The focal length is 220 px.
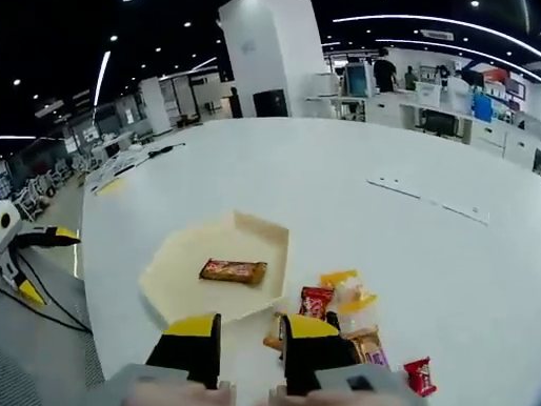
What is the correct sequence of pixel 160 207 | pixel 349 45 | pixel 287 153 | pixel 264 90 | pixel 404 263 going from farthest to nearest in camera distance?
pixel 349 45 → pixel 264 90 → pixel 287 153 → pixel 160 207 → pixel 404 263

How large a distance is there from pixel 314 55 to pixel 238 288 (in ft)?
11.543

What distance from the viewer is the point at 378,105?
1943mm

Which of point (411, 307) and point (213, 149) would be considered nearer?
point (411, 307)

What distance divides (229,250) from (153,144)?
55.00 inches

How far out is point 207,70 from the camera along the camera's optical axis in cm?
531.6

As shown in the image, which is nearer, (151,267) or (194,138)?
(151,267)

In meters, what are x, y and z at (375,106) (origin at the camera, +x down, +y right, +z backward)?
(-1.004, 1.096, -1.970)

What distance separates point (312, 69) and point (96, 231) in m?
3.310

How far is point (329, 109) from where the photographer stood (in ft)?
10.618

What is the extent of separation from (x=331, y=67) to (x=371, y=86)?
465.5 cm

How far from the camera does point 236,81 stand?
3133mm

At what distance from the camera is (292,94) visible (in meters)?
2.686

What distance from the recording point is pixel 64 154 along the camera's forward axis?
426.5cm

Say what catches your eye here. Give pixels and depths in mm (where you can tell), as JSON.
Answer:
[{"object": "white table", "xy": [443, 276]}, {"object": "red packet", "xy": [315, 302], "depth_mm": 219}, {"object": "cream hexagonal tray", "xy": [169, 265], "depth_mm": 295}]

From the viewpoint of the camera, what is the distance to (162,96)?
545.2 cm

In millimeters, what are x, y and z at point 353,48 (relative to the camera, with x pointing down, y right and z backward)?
(-4641, 2569, -5160)

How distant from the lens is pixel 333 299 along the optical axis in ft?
0.724
